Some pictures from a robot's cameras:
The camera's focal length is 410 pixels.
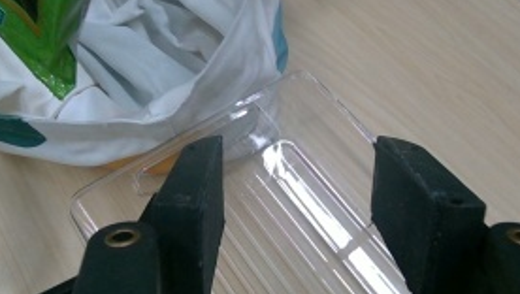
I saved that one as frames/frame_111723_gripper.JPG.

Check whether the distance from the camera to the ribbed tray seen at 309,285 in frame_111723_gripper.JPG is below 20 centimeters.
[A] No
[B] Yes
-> [A]
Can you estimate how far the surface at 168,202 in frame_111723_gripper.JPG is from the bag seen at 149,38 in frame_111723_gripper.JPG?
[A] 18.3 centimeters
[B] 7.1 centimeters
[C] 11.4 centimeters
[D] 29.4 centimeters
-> [D]
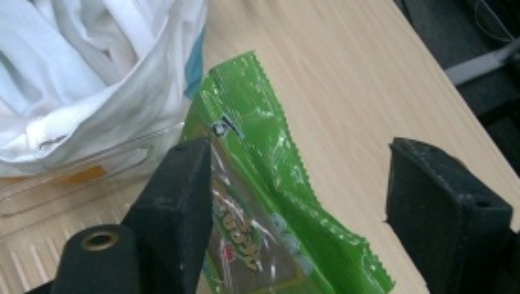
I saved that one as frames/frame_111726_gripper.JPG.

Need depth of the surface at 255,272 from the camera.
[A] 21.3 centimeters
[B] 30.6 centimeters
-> [A]
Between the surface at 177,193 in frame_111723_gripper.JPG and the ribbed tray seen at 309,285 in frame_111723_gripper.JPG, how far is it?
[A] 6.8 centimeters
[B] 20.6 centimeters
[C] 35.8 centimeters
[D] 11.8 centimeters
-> [B]
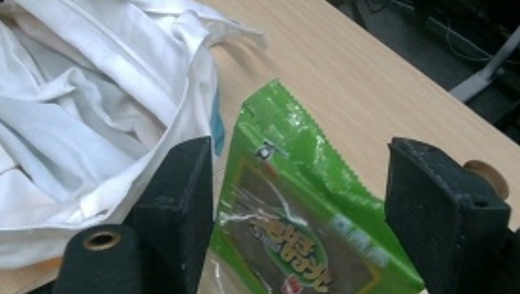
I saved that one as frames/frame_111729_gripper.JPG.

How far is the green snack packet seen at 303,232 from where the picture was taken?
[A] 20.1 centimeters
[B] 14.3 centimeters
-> [A]
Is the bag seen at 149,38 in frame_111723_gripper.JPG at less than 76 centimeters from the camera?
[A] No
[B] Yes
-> [B]
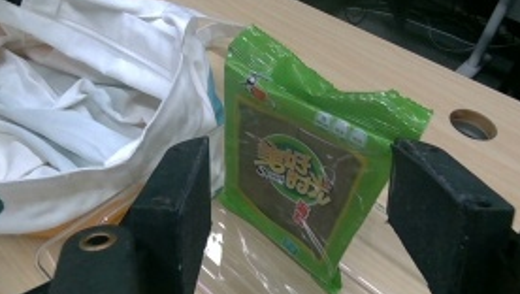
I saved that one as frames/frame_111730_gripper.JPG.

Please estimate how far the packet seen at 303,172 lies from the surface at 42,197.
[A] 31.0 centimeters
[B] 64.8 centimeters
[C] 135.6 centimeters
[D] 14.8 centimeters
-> [D]
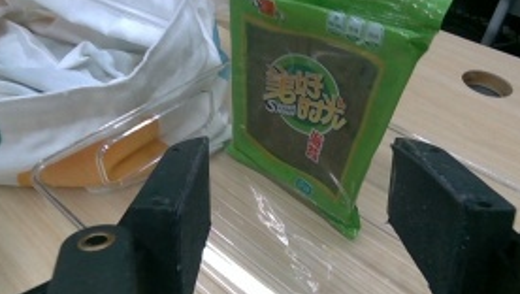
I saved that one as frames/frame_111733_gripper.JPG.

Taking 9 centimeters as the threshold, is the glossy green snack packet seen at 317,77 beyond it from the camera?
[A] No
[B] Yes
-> [B]
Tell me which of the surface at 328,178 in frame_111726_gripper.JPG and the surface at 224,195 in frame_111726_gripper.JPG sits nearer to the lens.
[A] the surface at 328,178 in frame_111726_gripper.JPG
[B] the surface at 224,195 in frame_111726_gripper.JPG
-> [B]
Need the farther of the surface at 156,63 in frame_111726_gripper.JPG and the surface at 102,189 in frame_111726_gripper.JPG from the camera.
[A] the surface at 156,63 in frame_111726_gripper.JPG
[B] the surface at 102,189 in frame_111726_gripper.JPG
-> [B]
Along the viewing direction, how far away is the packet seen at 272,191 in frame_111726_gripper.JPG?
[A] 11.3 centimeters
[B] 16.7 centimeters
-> [B]
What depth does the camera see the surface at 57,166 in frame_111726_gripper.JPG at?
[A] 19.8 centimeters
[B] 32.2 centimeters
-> [A]
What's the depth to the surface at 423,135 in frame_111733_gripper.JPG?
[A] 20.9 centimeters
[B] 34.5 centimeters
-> [B]
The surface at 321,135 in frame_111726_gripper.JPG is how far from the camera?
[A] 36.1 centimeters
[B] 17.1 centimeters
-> [A]
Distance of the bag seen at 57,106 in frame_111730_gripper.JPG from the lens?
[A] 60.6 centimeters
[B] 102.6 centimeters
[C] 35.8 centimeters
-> [C]
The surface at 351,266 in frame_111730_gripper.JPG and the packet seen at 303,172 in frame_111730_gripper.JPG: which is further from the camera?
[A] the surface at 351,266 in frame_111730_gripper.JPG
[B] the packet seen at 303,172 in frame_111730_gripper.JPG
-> [A]
